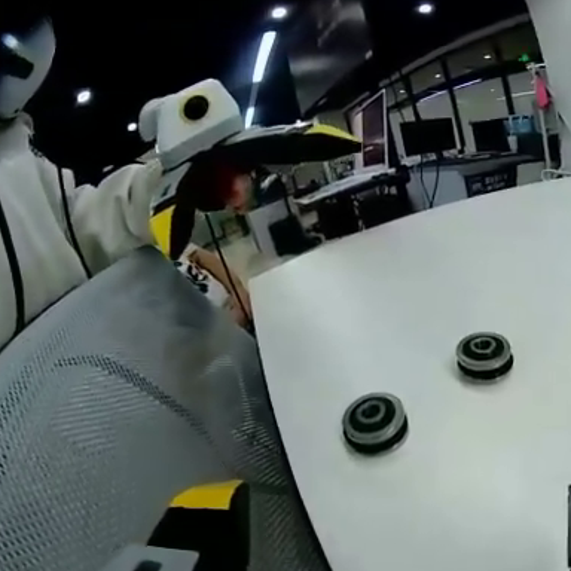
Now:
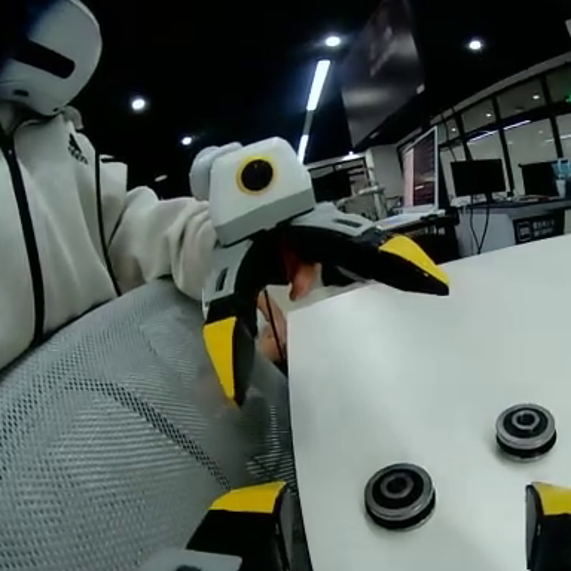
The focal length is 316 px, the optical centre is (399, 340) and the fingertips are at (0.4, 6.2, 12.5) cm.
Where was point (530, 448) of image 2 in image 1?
[489, 369]
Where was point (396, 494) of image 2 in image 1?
[370, 419]
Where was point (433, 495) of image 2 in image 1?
[405, 418]
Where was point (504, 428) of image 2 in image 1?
[464, 354]
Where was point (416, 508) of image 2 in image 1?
[390, 431]
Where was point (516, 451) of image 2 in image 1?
[476, 373]
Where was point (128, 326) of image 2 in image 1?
[106, 300]
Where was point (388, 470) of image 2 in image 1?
[362, 400]
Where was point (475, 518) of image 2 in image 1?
[445, 438]
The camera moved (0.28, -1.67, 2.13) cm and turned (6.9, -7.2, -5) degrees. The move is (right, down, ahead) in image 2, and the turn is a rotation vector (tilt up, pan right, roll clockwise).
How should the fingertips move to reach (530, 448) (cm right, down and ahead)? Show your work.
Same point in image 1: (489, 369)
Lens distortion: too large to triangulate
Depth by eye ~ 18.1 cm
Right of the camera ~ 8.3 cm
Down from the camera ~ 6.9 cm
Offset = (right, down, depth) - fingertips = (8.3, 6.9, 18.1) - (0.4, 6.2, 12.5) = (7.9, 0.7, 5.6) cm
Is that point where the fingertips would close? no
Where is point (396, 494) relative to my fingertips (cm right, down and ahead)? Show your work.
Same point in image 1: (370, 419)
Lens distortion: too large to triangulate
Depth by eye ~ 16.8 cm
Right of the camera ~ -0.2 cm
Down from the camera ~ 8.9 cm
Offset = (right, down, depth) - fingertips = (-0.2, 8.9, 16.8) - (0.4, 6.2, 12.5) = (-0.6, 2.7, 4.3) cm
Is that point where the fingertips would close? no
